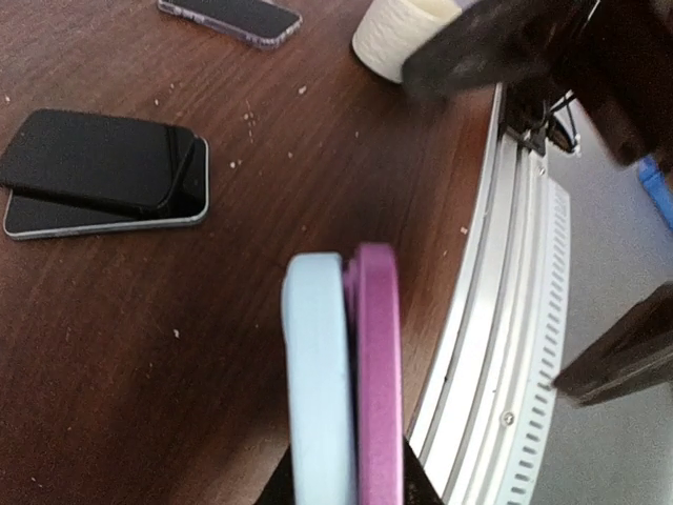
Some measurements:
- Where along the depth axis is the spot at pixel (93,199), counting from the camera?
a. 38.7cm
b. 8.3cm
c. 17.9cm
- c
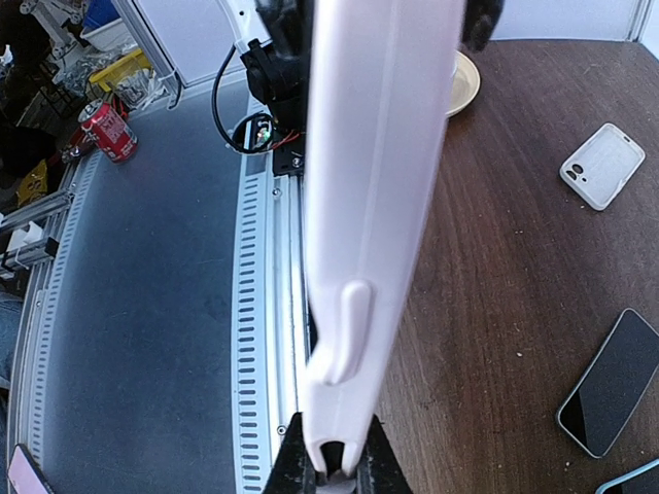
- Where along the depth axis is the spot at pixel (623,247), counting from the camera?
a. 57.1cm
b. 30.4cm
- b
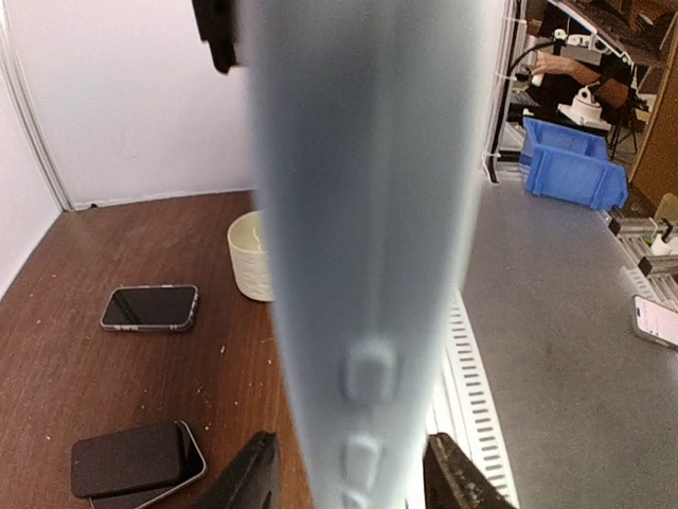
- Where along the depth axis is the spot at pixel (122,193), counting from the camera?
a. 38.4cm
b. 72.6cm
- b
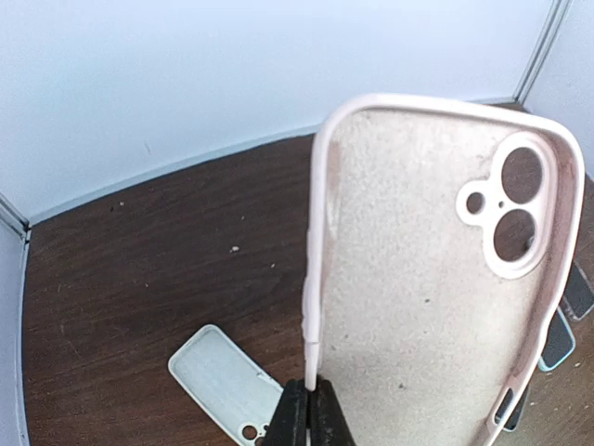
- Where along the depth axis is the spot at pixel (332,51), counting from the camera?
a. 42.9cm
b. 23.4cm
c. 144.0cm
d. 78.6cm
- a
